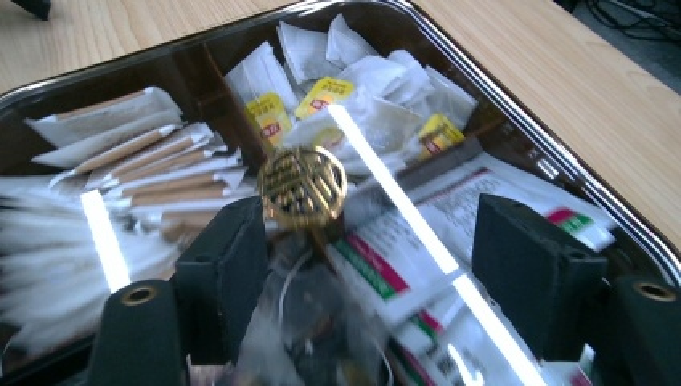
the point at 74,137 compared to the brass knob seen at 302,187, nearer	brass knob seen at 302,187
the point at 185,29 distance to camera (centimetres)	28.7
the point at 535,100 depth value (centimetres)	27.1
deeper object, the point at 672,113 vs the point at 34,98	point at 672,113
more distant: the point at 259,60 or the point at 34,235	point at 259,60
